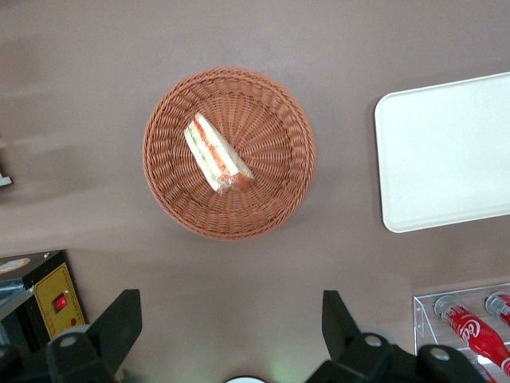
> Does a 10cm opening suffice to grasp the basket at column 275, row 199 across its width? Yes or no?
no
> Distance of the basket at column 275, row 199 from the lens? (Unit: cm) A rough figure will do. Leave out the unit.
57
